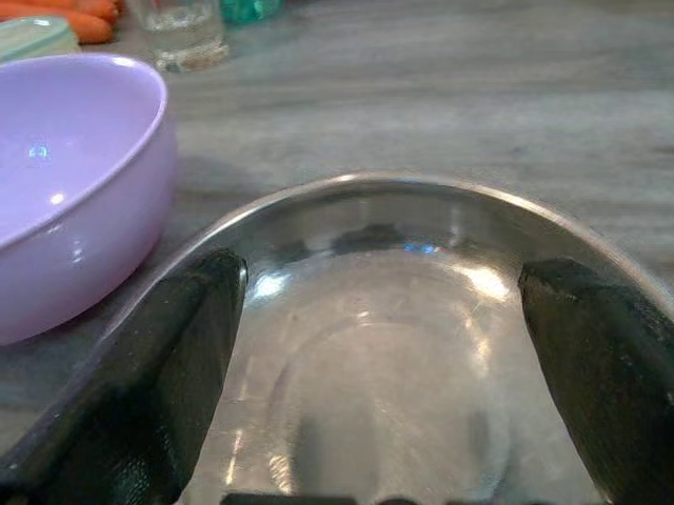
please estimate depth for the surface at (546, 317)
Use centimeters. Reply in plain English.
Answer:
From the lens, the surface at (546, 317) is about 8.7 centimeters away.
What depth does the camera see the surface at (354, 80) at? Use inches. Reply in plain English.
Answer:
The surface at (354, 80) lies at roughly 10.4 inches from the camera.
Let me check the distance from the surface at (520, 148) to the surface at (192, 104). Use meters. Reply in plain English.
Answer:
From the surface at (520, 148) to the surface at (192, 104) it is 0.192 meters.
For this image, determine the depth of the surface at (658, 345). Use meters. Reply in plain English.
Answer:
The surface at (658, 345) sits 0.062 meters from the camera.
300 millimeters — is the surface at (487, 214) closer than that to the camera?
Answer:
yes
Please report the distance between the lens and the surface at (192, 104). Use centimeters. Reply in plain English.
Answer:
The depth of the surface at (192, 104) is 26.3 centimeters.
